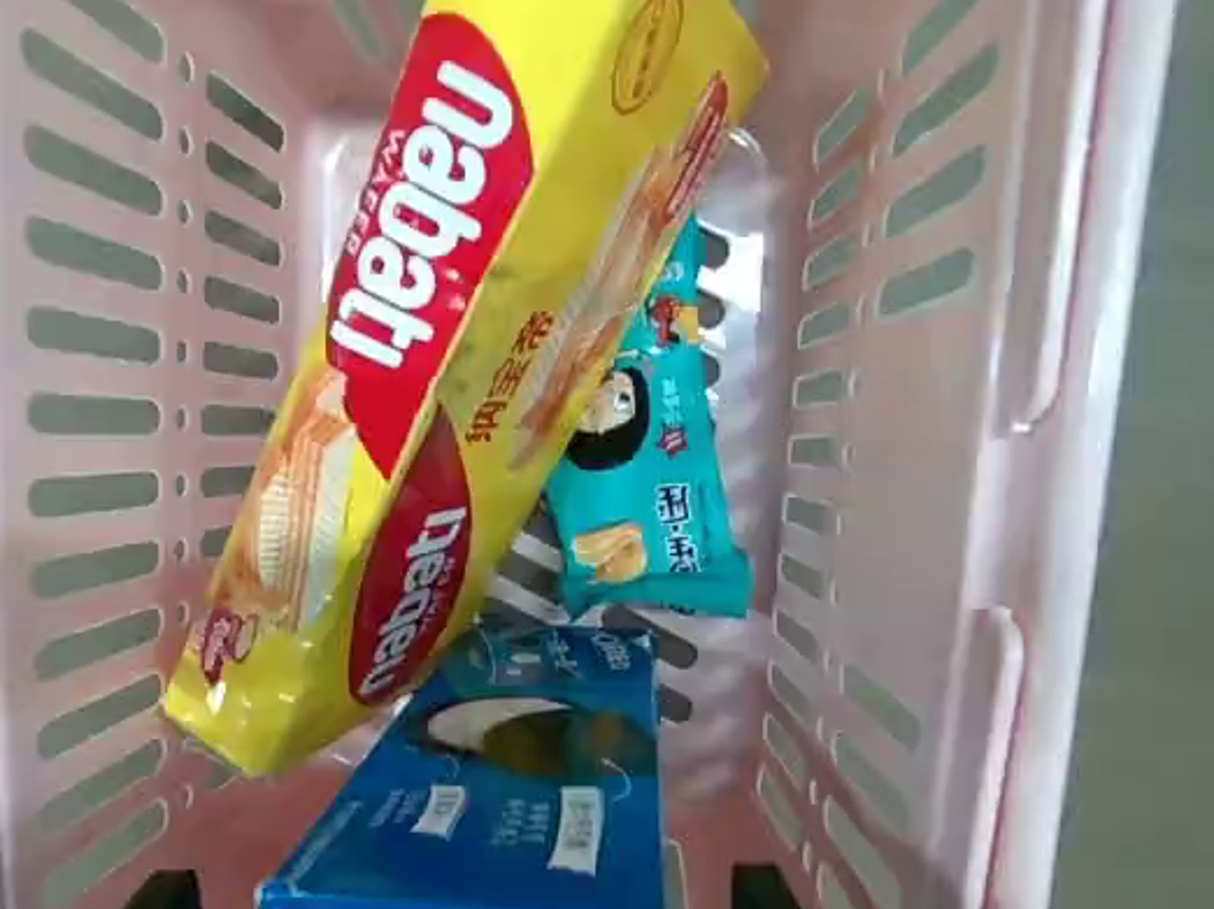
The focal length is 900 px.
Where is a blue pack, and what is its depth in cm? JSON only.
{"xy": [475, 891], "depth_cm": 12.8}
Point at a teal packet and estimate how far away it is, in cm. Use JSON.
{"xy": [652, 473], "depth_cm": 25.0}
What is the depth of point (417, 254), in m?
0.168
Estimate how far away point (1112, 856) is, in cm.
29.4
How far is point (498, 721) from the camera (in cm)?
19.9
